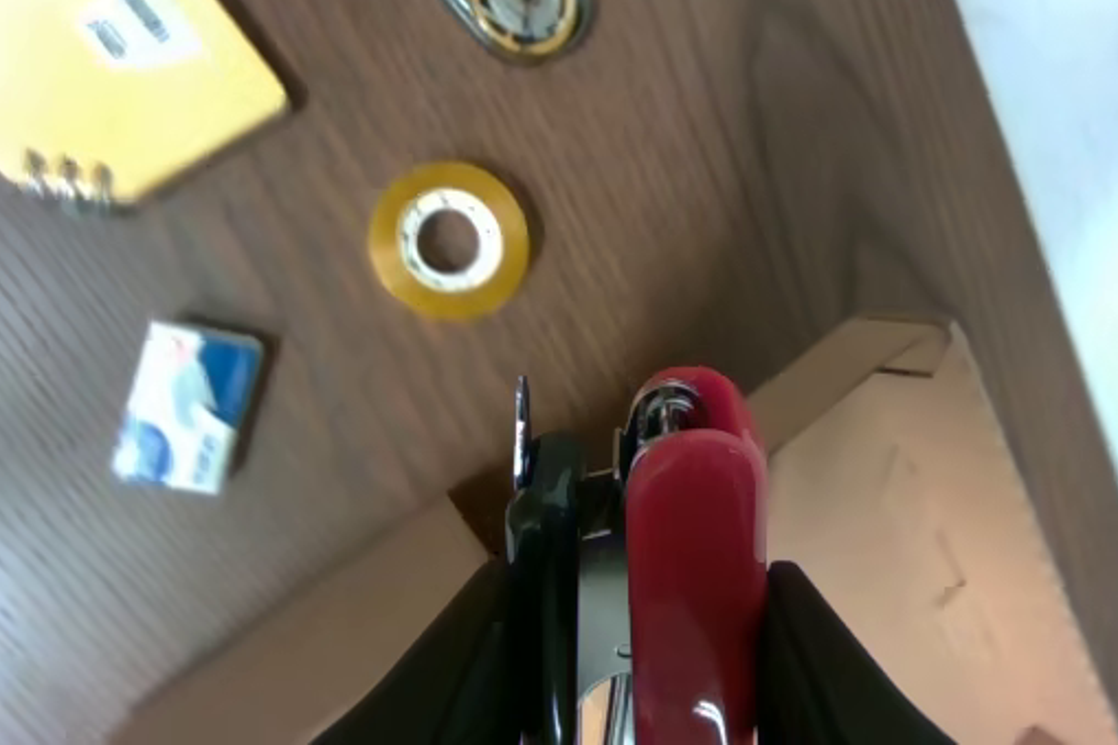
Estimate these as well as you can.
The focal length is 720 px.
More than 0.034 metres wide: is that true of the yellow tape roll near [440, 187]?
yes
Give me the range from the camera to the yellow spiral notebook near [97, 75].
0.212 metres
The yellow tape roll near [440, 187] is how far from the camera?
0.250 metres
